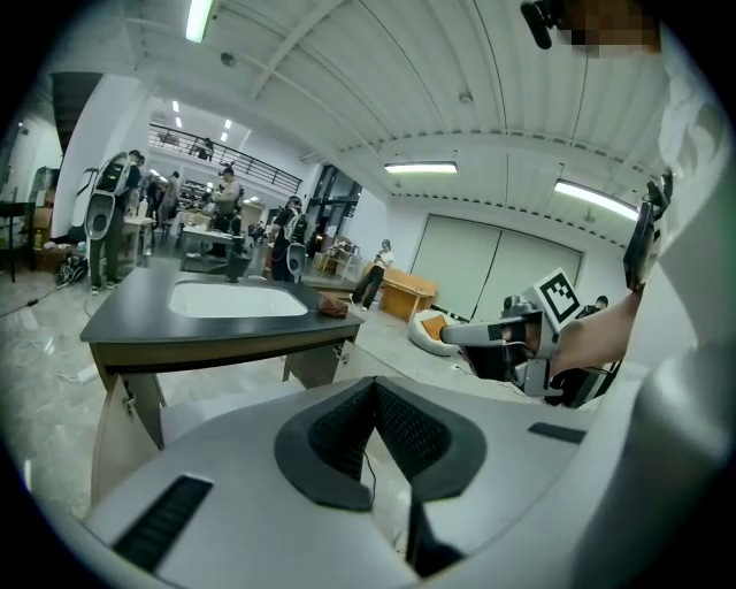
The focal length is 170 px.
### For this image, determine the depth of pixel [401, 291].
146.7 inches.

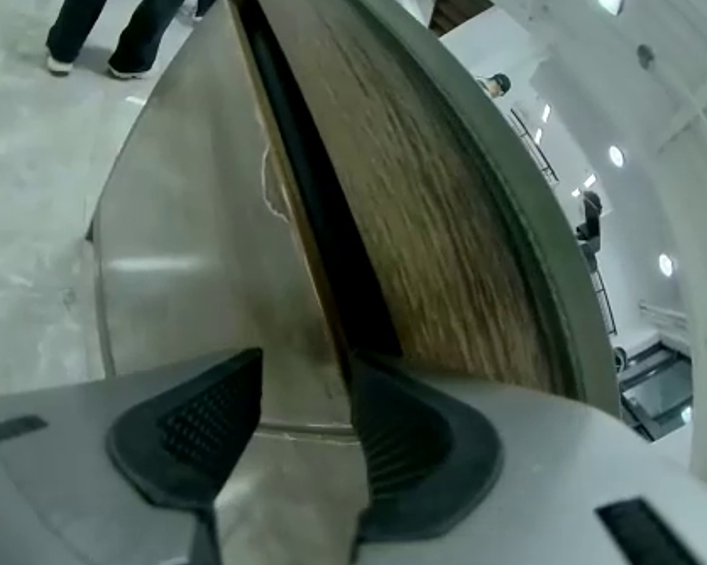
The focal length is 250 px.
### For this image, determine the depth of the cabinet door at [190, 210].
6.5 inches.

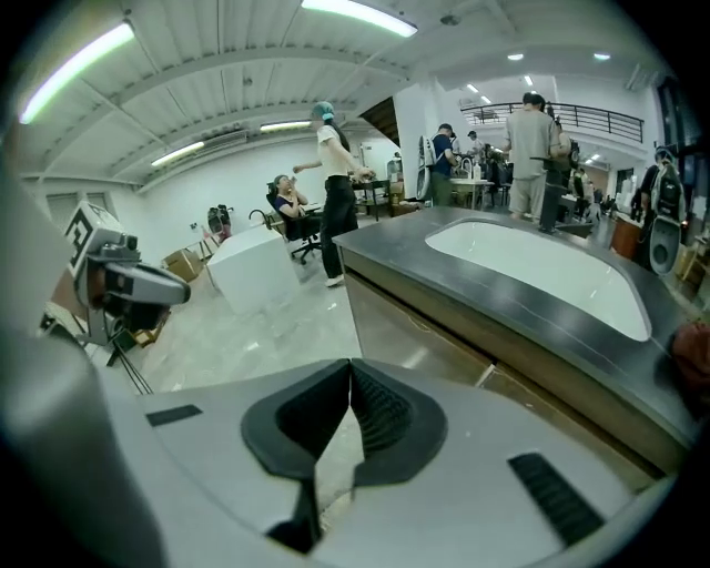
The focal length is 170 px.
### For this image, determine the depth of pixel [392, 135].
152.8 inches.

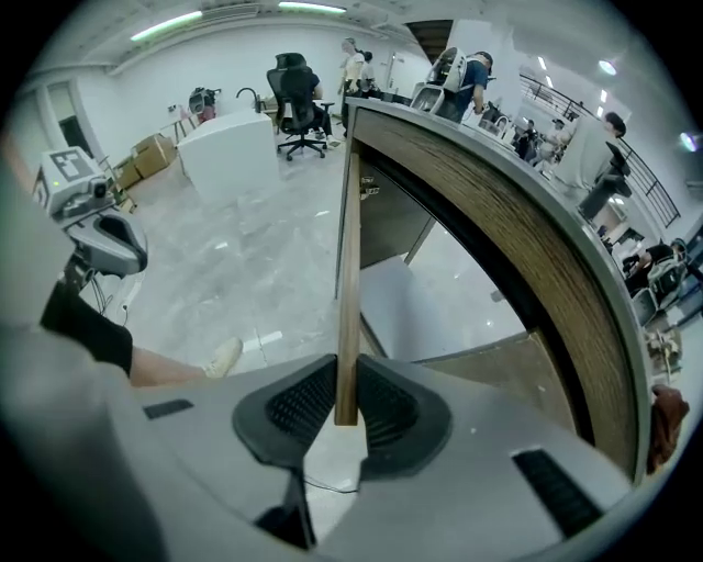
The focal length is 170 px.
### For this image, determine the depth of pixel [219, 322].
27.9 inches.

